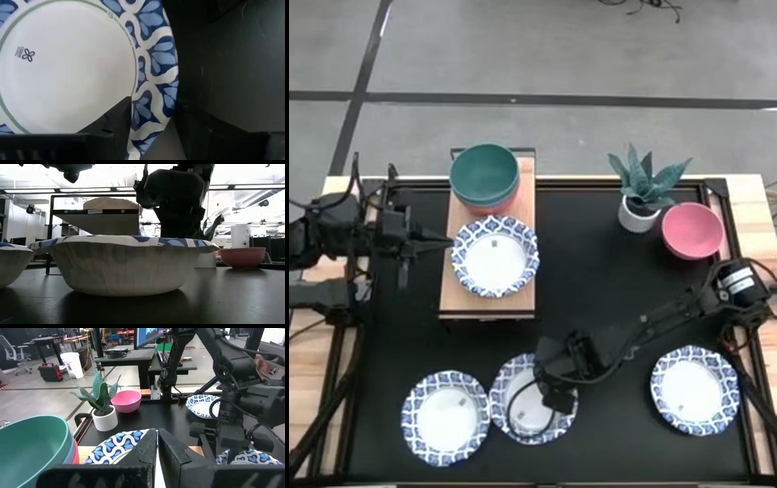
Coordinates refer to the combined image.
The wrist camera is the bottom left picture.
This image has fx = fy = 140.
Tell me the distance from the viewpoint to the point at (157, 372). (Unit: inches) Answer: approx. 42.1 inches
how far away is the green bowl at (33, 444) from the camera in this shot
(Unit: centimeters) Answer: approx. 25.7 centimeters
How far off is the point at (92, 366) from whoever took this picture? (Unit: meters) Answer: approx. 4.528 meters
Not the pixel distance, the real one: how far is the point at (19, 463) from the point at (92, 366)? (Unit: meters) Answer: approx. 4.729 meters
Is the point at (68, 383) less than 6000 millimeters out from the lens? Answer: yes
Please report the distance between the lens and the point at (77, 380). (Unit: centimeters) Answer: approx. 362.8 centimeters
